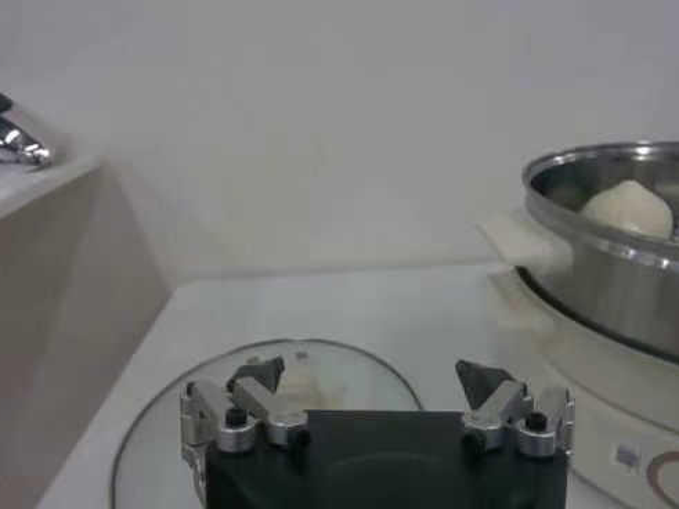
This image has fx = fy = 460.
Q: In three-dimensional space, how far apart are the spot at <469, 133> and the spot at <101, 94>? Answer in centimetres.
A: ~49.9 centimetres
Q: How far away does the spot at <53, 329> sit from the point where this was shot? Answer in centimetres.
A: ~76.5 centimetres
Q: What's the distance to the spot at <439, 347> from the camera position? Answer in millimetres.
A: ~524 millimetres
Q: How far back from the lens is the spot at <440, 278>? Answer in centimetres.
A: ~66.6 centimetres
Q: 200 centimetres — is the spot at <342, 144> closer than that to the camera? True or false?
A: true
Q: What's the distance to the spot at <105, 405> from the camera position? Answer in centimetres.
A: ~48.1 centimetres
